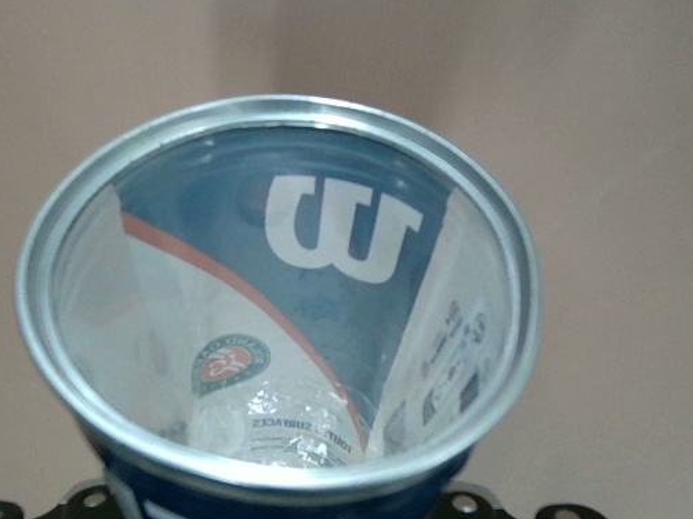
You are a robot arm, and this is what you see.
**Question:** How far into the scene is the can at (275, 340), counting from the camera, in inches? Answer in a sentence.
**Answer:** Seen from the camera, the can at (275, 340) lies at a depth of 6.7 in.

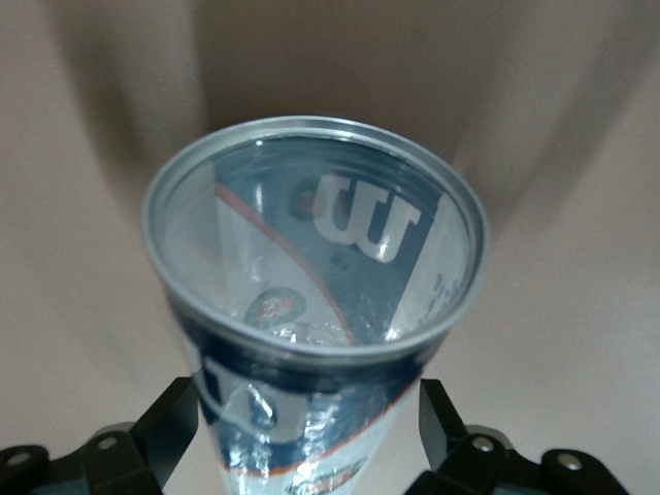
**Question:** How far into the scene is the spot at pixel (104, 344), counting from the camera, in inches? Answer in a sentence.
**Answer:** Seen from the camera, the spot at pixel (104, 344) lies at a depth of 7.9 in.

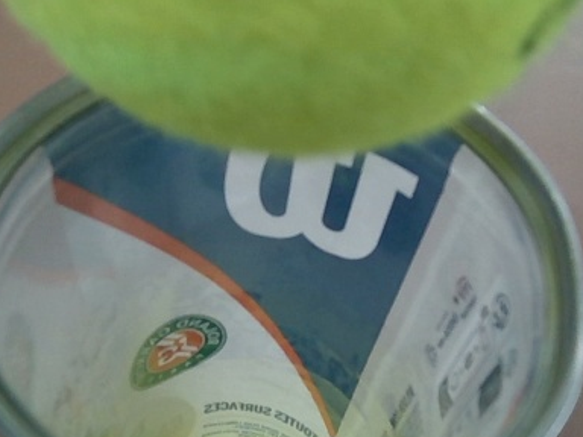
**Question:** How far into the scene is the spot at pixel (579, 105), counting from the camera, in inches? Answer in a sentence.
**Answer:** Seen from the camera, the spot at pixel (579, 105) lies at a depth of 17.8 in.

